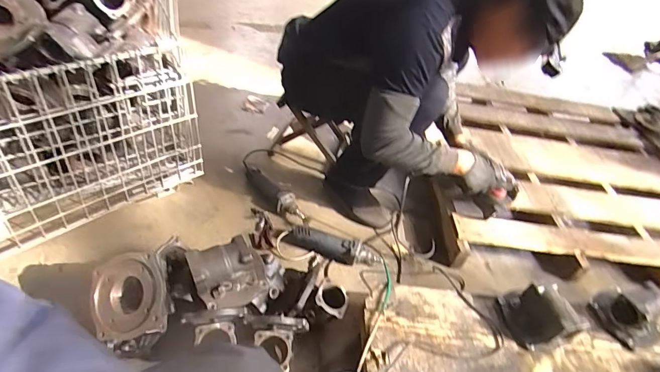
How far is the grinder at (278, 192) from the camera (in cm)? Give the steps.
Edges: (246, 176), (304, 216)
Real size ≈ 22.4 cm
Size in pixels = sqrt((304 - 246)^2 + (216 - 176)^2) = 70 px
Focal length ≈ 390 px
Distance from the camera = focal length * real size / size in pixels = 390 * 22.4 / 70 = 124.8 cm
